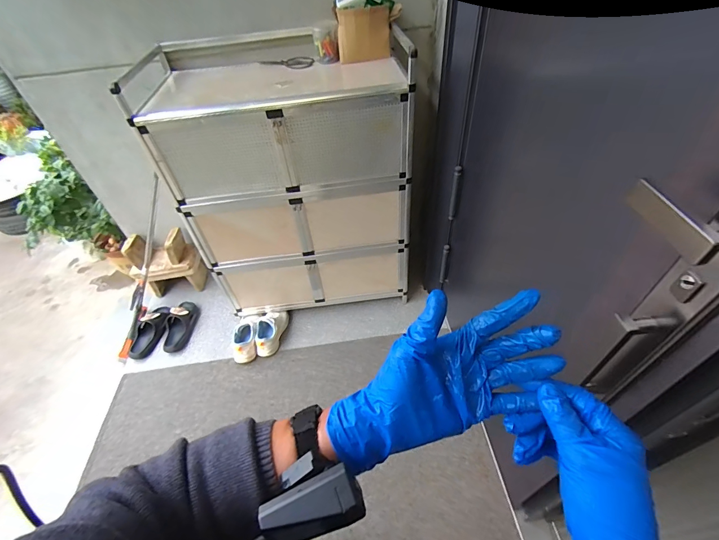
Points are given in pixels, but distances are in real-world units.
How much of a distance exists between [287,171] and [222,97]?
1.090ft

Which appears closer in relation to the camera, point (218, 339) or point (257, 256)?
point (257, 256)

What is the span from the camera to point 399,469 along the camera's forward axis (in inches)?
44.40

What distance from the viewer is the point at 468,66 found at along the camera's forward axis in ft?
3.108

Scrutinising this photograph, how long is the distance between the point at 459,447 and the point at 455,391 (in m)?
1.095

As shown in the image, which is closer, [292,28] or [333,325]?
[292,28]

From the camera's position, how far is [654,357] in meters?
0.482

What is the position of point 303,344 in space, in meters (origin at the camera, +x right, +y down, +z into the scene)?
(-0.254, 0.335, 1.564)

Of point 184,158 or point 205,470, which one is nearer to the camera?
point 205,470

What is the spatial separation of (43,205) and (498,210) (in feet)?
6.613

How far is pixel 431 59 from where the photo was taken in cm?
129.9

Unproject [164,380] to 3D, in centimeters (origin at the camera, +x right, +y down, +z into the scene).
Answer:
(-80.1, 45.3, 142.3)

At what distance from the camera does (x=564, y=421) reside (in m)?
0.268

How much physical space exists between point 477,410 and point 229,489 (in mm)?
203

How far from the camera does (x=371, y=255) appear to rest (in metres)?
1.452

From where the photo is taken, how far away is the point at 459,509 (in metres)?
1.118

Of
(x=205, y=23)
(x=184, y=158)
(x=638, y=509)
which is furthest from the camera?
(x=205, y=23)

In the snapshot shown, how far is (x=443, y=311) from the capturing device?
0.272 meters

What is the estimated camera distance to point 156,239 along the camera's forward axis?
1557 mm

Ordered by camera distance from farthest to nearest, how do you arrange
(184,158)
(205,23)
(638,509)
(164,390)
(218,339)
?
1. (218,339)
2. (164,390)
3. (205,23)
4. (184,158)
5. (638,509)

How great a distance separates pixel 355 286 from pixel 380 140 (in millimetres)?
683

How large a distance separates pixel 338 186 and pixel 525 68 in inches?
24.77

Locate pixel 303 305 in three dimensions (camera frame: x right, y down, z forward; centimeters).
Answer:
(-26.3, 16.7, 163.5)
